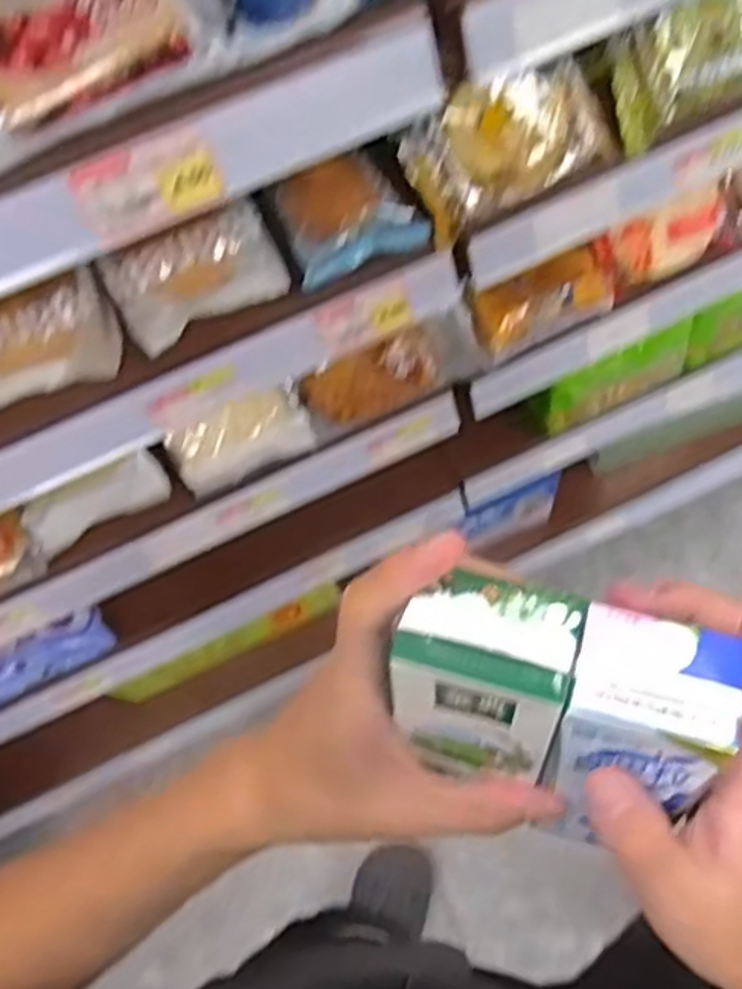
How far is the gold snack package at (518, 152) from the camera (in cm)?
62.6
